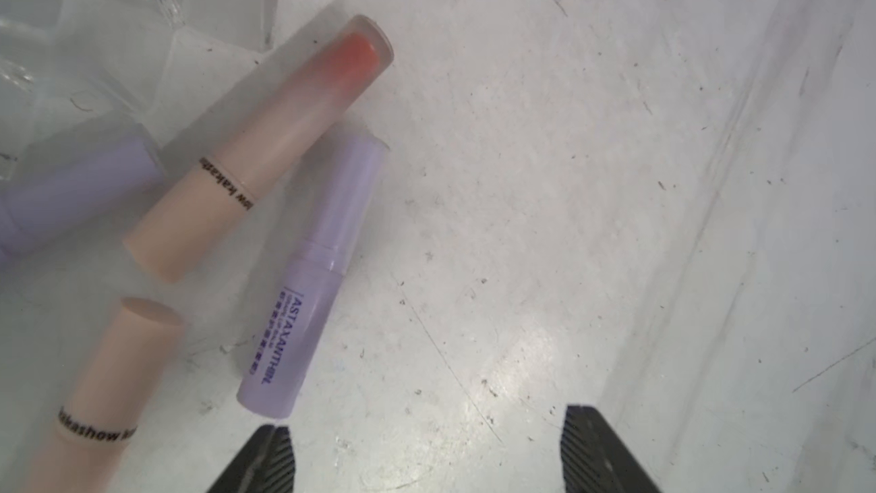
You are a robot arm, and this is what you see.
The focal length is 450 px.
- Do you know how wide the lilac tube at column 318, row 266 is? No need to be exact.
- Approximately 16 mm.
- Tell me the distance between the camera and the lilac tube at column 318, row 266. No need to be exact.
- 130 mm from the camera.
